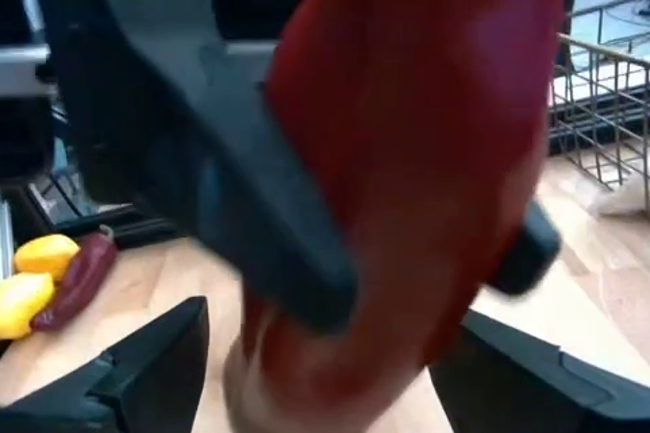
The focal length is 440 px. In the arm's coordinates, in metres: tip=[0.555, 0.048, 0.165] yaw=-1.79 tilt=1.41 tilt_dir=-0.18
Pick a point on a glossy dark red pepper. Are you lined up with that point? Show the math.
Glossy dark red pepper: pixel (410, 80)
Spot straight below the gripper: below the picture
Gap right in the picture ≈ 0.020 m
Gap up in the picture ≈ -0.036 m (measured in the arm's xy plane; from this camera angle, the point appears above the landing spot)
Picture right, in the arm's axes = (cos(yaw), sin(yaw)) = (cos(-1.79), sin(-1.79)) = (-0.217, -0.976)
Picture up, in the arm's axes = (-sin(yaw), cos(yaw)) = (0.976, -0.217)
Move = gap right · picture right + gap up · picture up = 0.020 · (-0.217, -0.976) + (-0.036) · (0.976, -0.217) = (-0.039, -0.012) m
New position = tip + move = (0.555, 0.048) + (-0.039, -0.012) = (0.516, 0.036) m
Length of the move = √((-0.039)² + (-0.012)²) = 0.041 m
Lined up (within 0.02 m)? 0.041 ≥ 0.02, so no
